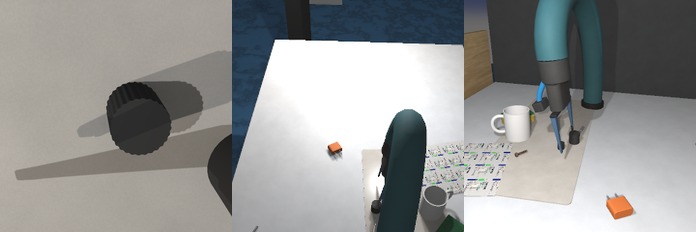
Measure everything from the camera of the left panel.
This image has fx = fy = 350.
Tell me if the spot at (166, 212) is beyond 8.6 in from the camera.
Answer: No.
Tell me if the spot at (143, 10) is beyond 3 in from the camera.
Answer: Yes.
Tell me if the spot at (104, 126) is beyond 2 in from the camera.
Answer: Yes.
